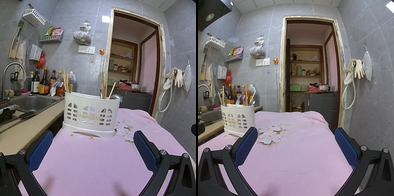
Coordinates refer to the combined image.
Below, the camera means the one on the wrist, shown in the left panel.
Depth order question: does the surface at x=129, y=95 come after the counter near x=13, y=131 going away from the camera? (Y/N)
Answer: Y
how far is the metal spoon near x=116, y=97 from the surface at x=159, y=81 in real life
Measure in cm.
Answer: The real-world distance between the surface at x=159, y=81 and the metal spoon near x=116, y=97 is approximately 102.3 centimeters.
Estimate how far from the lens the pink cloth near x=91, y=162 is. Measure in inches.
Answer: The depth of the pink cloth near x=91, y=162 is 7.1 inches.
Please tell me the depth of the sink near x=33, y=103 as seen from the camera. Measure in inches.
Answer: From the viewpoint of this photo, the sink near x=33, y=103 is 27.8 inches away.
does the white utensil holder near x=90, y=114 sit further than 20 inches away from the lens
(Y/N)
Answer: N
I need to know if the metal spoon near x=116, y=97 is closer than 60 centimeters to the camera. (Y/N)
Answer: Y
